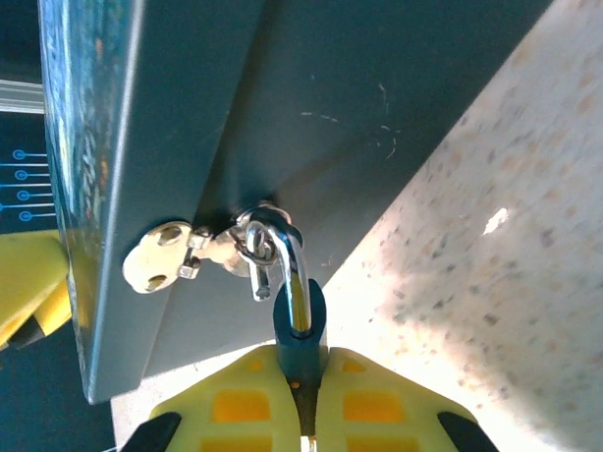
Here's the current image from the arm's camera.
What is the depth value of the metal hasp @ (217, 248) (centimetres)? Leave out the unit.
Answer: 8.4
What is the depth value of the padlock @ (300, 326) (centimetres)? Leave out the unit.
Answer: 7.5
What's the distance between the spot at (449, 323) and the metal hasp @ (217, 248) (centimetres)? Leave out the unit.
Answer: 6.1
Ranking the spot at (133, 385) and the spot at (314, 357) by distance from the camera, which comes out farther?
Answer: spot at (133, 385)
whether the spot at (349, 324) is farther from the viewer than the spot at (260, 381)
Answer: yes
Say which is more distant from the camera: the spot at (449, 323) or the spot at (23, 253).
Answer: spot at (23, 253)
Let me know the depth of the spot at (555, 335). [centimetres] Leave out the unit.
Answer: 7.7
